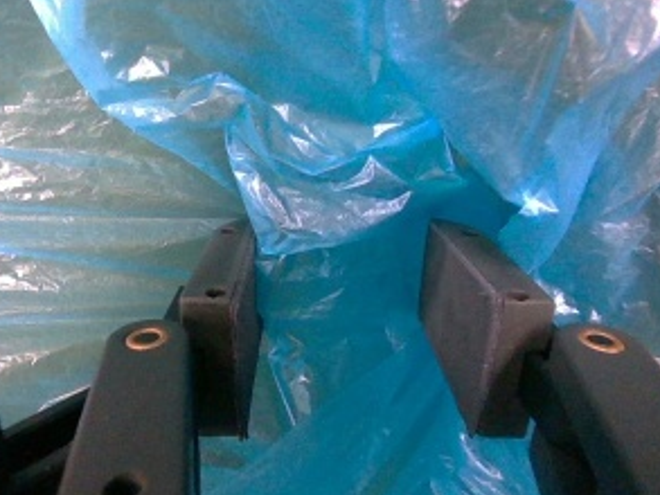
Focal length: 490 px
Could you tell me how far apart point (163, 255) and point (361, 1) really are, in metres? roughly 0.079 m
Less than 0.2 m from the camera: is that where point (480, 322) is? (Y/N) Y
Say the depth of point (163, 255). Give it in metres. roughly 0.125 m
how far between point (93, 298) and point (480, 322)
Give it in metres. roughly 0.098 m
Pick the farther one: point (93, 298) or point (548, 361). point (93, 298)
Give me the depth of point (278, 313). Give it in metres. roughly 0.117 m
